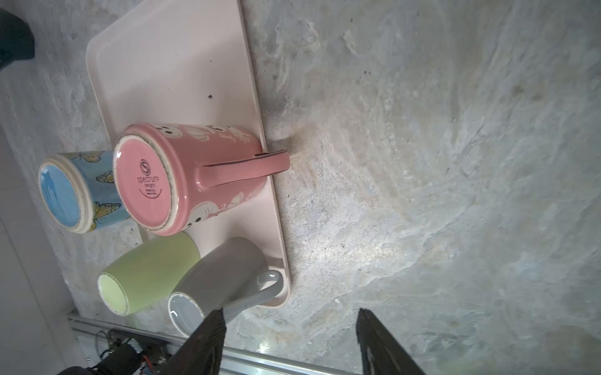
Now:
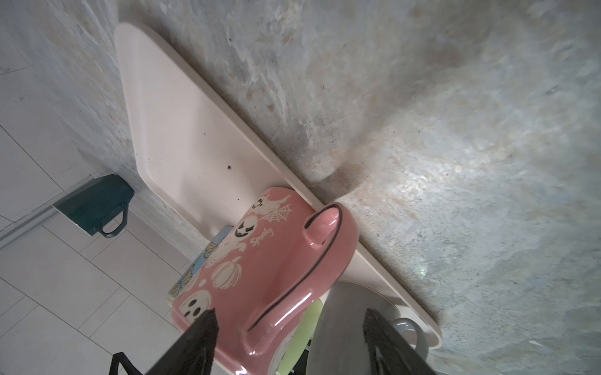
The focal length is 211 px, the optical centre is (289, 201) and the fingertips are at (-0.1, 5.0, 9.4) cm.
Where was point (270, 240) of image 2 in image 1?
[232, 142]
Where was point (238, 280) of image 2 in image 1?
[206, 141]
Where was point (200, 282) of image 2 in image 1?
[172, 124]
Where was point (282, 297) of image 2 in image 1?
[237, 162]
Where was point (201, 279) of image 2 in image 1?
[172, 125]
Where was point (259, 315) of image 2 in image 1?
[215, 163]
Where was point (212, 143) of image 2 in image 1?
[211, 71]
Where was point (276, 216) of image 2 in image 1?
[239, 137]
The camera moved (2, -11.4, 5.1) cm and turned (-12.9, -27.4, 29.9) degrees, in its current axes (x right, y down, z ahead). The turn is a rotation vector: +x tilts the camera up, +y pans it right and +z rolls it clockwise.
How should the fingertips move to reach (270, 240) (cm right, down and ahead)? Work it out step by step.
Match in image 1: (232, 142)
Lens distortion: small
Corrected for the turn = (232, 142) rotated by (12.9, 27.4, -29.9) degrees = (295, 104)
Shift in y = 104 − 240 = -136 px
Pixels from centre = 104 − 201 = -97 px
Depth = (focal length × move down − pixels from centre × move ahead) ÷ shift = (211 × (-11.4) − (-97) × 5.1) ÷ (-136) = (-2405.4 − (-494.7)) ÷ (-136) = -1910.7 ÷ (-136) = 14.0 cm
Right of the camera ≈ -1.3 cm
Down from the camera ≈ 2.4 cm
From the fingertips = (right, down, depth) − fingertips = (-1.3, 2.4, 14.0) − (-0.1, 5.0, 9.4) = (-1.2, -2.6, 4.6) cm
Between the fingers? no
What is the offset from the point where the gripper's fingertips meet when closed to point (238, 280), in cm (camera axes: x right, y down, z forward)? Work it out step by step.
Match in image 1: (206, 141)
Lens distortion: small
Corrected for the turn = (206, 141) rotated by (12.9, 27.4, -29.9) degrees = (275, 120)
Shift in y = 120 − 280 = -160 px
Pixels from centre = 120 − 201 = -81 px
Depth = (focal length × move down − pixels from centre × move ahead) ÷ shift = (211 × (-11.4) − (-81) × 5.1) ÷ (-160) = (-2405.4 − (-413.1)) ÷ (-160) = -1992.3 ÷ (-160) = 12.5 cm
Right of the camera ≈ -3.0 cm
Down from the camera ≈ 4.4 cm
From the fingertips = (right, down, depth) − fingertips = (-3.0, 4.4, 12.5) − (-0.1, 5.0, 9.4) = (-2.9, -0.6, 3.1) cm
Between the fingers? no
